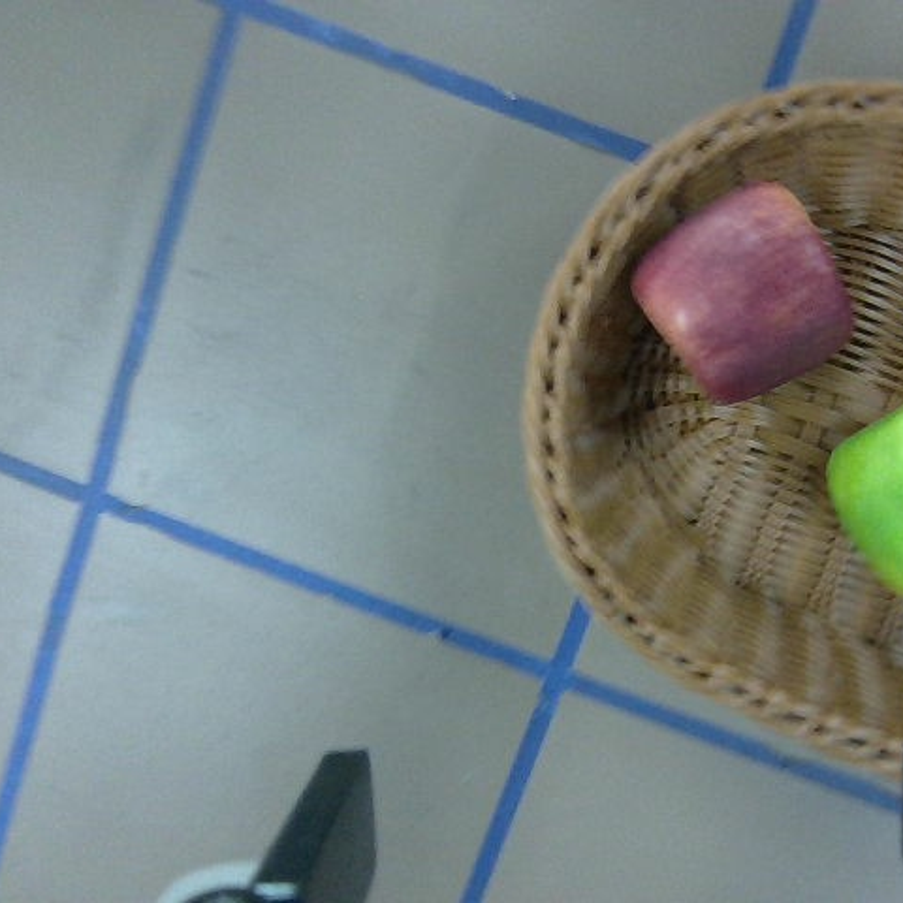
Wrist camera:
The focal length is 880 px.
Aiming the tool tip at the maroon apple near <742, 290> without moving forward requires 1.9 inches to the right and 3.8 inches up.
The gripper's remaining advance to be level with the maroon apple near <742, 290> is 6.1 inches.
